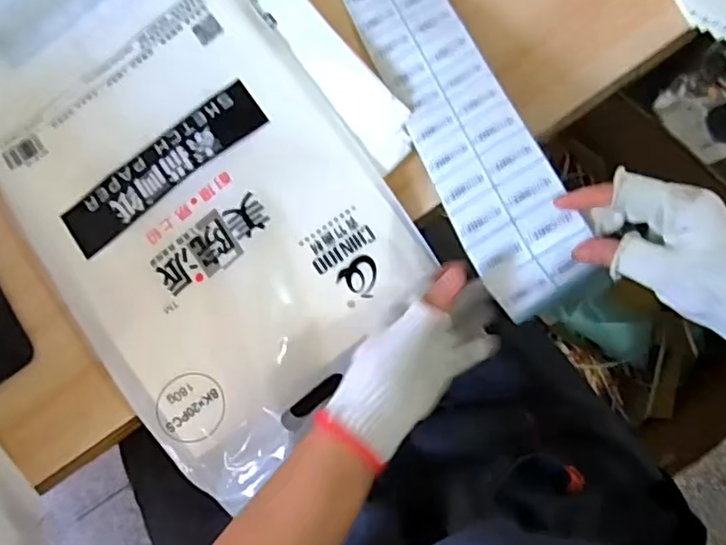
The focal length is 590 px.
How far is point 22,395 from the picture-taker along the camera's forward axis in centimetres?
52.1

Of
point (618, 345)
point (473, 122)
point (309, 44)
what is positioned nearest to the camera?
point (473, 122)

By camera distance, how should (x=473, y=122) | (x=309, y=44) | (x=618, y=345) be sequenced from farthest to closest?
(x=618, y=345) > (x=309, y=44) > (x=473, y=122)

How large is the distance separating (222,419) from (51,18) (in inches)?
16.51

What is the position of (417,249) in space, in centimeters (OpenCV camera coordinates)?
(4.4, -2.0, 49.9)

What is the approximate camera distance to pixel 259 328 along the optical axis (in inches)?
19.54

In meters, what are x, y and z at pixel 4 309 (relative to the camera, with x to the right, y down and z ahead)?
(-0.337, 0.034, 0.543)

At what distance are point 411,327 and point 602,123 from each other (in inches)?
27.59

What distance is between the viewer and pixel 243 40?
1.738ft

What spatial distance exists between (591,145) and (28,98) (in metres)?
0.827

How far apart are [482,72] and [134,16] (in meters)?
0.329

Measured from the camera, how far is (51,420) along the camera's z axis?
0.515 m

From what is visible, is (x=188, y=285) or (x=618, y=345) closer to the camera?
(x=188, y=285)

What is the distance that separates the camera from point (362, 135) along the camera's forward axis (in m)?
0.507

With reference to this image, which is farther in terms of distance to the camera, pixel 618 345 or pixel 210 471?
pixel 618 345

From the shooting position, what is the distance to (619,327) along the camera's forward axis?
1.003 metres

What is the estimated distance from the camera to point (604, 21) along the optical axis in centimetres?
50.6

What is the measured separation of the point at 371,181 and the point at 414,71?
0.335 feet

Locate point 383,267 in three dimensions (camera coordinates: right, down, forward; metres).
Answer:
(0.016, -0.004, 0.501)

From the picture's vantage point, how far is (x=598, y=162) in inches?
39.84

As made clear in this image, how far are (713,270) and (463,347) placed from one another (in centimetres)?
18.4

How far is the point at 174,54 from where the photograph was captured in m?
0.536
